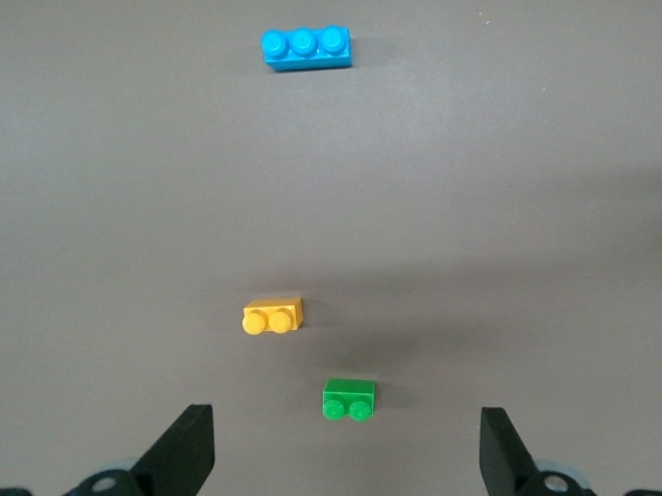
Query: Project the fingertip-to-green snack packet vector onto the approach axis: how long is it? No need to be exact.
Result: No green snack packet visible.
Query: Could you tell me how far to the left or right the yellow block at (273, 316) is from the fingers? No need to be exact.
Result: Left: 11cm.
